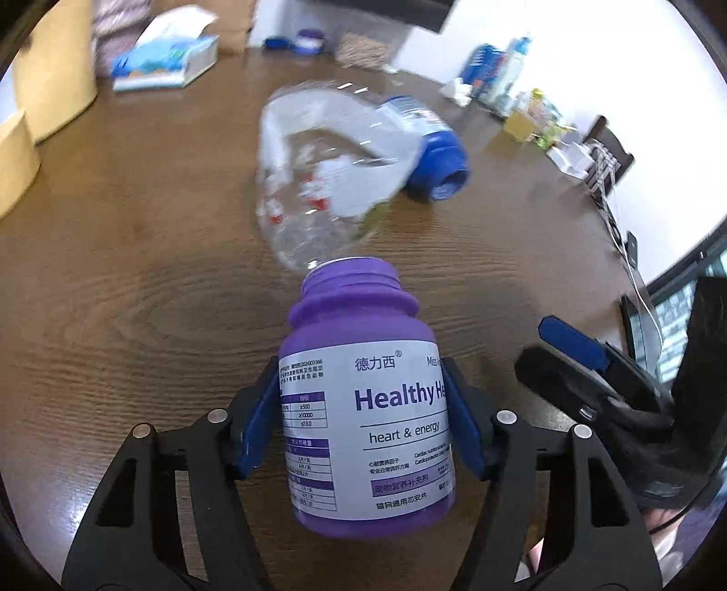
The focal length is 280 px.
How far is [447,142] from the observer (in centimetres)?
19.2

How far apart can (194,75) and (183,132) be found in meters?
0.16

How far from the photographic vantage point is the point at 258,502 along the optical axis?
0.10 meters

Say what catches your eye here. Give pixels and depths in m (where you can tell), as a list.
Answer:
- blue bottle [435,155]: 0.191 m
- clear plastic container [317,173]
- purple open-necked bottle [359,318]: 0.088 m
- tissue box [168,58]
- wooden table [136,272]: 0.127 m

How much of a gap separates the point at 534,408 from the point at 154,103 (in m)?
0.48

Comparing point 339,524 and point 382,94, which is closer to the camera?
point 339,524

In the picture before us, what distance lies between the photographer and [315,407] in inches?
3.06

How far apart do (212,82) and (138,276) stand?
11.72 inches

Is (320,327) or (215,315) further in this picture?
(215,315)

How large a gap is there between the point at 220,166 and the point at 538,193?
436mm

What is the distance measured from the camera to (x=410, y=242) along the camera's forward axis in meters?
0.20

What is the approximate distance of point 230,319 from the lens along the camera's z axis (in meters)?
0.14

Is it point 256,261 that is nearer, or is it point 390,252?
point 256,261

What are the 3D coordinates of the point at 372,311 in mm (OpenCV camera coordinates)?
(3, 7, 92)

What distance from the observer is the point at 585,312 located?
25.9cm

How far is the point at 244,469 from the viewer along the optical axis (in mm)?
61

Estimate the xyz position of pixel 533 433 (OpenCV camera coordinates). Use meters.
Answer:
(0.050, 0.042, 0.062)

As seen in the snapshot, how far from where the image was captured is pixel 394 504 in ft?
0.21
